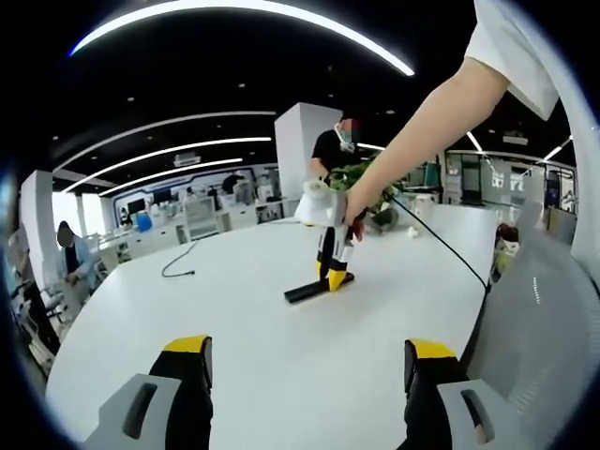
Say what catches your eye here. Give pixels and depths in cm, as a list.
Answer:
- white table (233, 309): 35.3 cm
- black remote control (312, 289): 37.8 cm

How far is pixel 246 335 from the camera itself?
282 millimetres

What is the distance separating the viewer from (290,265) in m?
0.54

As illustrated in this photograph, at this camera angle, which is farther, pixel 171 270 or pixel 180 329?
pixel 171 270

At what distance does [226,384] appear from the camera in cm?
18.5

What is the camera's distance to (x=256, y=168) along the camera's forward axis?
200.74 inches

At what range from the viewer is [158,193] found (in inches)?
149.09

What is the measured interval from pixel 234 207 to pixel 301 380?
291.2 cm

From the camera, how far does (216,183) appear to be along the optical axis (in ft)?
15.78

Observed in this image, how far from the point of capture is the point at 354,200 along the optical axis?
315 millimetres

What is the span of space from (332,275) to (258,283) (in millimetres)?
193

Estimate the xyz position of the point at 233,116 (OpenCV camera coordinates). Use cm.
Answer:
(-145.4, -239.6, 300.3)

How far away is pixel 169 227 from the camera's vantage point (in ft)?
6.63

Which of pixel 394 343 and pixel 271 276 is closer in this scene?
pixel 394 343

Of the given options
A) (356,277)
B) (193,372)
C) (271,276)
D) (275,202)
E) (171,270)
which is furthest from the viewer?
(275,202)

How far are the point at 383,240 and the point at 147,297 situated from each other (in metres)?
0.77

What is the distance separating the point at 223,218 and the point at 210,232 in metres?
0.29

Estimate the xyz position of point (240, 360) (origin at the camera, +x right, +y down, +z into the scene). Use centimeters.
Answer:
(-9.7, 16.3, 22.8)
